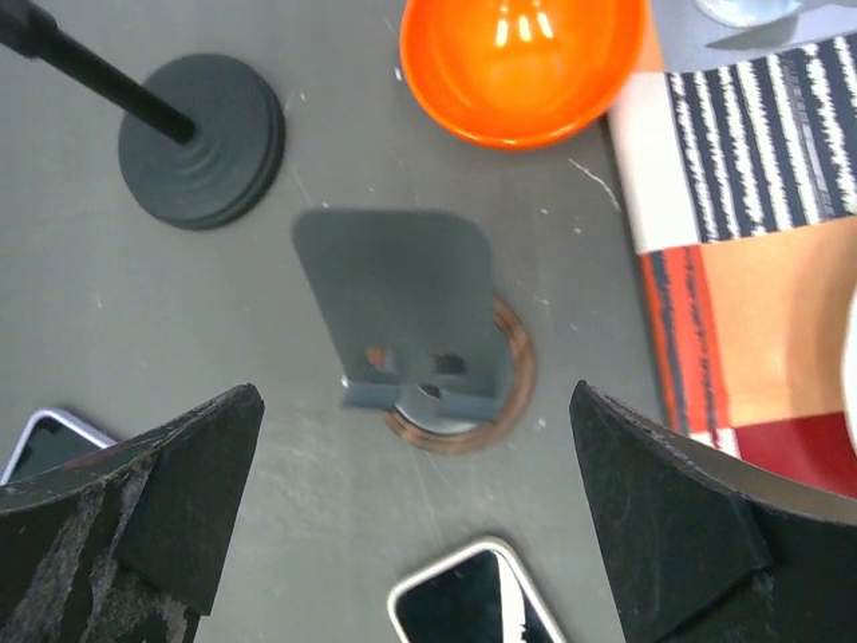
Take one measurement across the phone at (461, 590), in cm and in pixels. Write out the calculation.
Actual size ≈ 7.5 cm
Edges: (393, 590), (534, 590)
Size in pixels = 534 - 393 = 141 px
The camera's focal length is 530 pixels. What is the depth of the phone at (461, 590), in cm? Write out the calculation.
Depth = focal length × actual size / size in pixels = 530 × 7.5 / 141 = 28.2 cm
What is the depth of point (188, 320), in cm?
33.1
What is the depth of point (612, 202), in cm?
28.2
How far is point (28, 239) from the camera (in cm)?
36.2
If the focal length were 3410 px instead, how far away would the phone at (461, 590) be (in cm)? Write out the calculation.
Depth = focal length × actual size / size in pixels = 3410 × 7.5 / 141 = 181.4 cm
